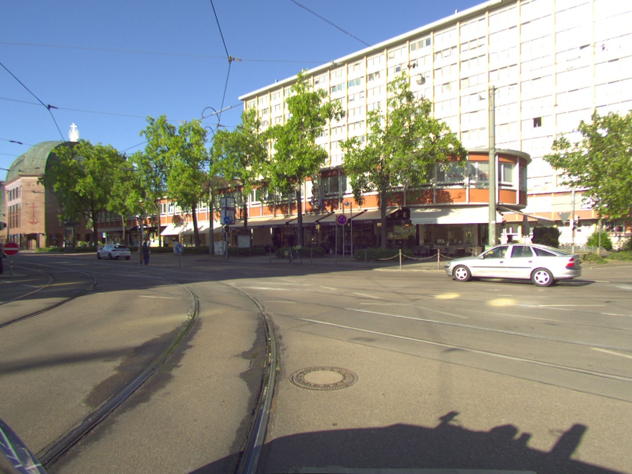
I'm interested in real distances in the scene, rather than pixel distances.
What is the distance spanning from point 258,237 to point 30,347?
31864 millimetres

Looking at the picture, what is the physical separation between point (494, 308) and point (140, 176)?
4739 centimetres

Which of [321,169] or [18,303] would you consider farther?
[321,169]

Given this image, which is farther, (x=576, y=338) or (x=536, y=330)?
(x=536, y=330)

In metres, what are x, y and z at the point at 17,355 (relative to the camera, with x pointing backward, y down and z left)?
(-8.00, 2.34, 6.08)

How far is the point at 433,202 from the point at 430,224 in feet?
6.28

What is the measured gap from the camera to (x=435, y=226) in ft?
94.3

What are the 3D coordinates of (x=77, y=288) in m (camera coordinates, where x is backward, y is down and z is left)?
(-23.03, 2.94, 14.01)

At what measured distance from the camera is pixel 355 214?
30.2 metres

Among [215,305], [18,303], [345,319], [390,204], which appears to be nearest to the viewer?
[345,319]

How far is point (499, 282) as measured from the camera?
13.7m

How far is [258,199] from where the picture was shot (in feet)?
144

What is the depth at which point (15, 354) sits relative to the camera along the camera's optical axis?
318 inches

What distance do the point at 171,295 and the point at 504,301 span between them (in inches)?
537

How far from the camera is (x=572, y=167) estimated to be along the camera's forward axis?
2898 centimetres

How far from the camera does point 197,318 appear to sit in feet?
37.8

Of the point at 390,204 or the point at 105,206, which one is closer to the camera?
the point at 390,204

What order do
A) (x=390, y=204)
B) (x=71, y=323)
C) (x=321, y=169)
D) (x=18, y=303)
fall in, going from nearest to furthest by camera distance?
1. (x=71, y=323)
2. (x=18, y=303)
3. (x=390, y=204)
4. (x=321, y=169)

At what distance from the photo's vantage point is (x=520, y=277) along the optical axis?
13316mm

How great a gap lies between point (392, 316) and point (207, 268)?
3371 centimetres

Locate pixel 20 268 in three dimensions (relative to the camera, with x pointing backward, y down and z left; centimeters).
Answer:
(-1790, 141, 1346)

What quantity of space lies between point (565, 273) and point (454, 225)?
1617cm

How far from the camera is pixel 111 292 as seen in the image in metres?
20.1
